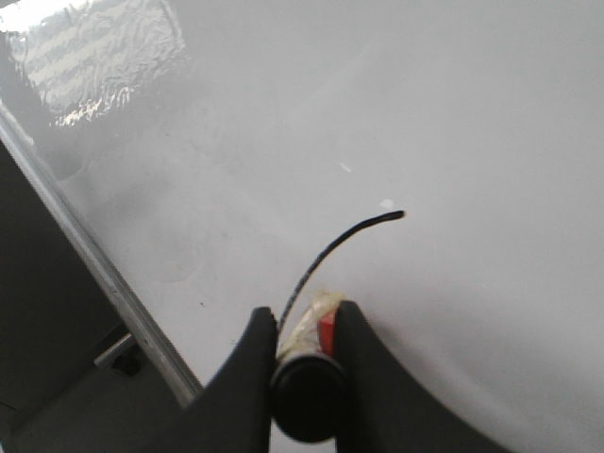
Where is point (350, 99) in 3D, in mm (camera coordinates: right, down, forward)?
(19, -51, 200)

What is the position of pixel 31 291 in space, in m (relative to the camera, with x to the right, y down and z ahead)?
(-0.573, 0.155, 0.974)

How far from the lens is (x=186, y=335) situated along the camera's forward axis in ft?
0.87

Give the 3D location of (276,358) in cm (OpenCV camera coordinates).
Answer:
(-0.6, 2.9, 9.5)

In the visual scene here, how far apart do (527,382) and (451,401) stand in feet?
0.09

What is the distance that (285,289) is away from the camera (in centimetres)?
21.9

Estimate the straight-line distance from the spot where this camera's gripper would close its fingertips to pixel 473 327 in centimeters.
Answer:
7.4

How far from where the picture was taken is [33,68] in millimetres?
445

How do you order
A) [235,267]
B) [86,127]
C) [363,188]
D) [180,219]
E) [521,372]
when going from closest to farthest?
[521,372]
[363,188]
[235,267]
[180,219]
[86,127]

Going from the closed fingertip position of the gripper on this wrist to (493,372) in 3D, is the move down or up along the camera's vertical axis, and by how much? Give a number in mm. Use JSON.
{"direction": "down", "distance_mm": 21}

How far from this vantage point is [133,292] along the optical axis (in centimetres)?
30.7

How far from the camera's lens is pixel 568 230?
0.475 feet

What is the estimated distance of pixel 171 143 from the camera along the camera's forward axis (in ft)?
0.95

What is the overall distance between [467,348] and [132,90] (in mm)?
276

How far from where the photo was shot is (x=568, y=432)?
142mm

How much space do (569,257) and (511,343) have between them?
0.112 feet

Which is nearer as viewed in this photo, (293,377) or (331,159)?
(293,377)

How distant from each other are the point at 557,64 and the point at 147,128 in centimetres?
24.5

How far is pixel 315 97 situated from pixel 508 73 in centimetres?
8.4

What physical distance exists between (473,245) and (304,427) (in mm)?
101

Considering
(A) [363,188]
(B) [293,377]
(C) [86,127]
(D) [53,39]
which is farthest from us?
(D) [53,39]

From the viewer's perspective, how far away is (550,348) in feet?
0.48

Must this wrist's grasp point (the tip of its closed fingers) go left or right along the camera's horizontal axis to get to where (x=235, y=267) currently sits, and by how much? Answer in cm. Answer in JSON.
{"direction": "left", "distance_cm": 3.7}

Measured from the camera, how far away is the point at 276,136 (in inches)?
8.95

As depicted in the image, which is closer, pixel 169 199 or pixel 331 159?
pixel 331 159

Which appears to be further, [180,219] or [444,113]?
[180,219]

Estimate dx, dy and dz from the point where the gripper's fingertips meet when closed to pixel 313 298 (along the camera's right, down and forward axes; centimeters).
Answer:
(0.3, 0.5, 9.0)
